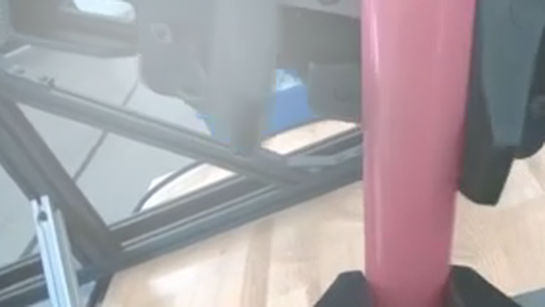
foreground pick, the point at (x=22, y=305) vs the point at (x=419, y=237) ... The point at (x=419, y=237).
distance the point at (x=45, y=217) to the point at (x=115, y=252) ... 8 centimeters.
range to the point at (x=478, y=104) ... 9 centimeters.
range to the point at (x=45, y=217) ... 62 centimeters.
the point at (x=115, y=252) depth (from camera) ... 66 centimeters.
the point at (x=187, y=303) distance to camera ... 55 centimeters.
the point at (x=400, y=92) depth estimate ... 8 centimeters.
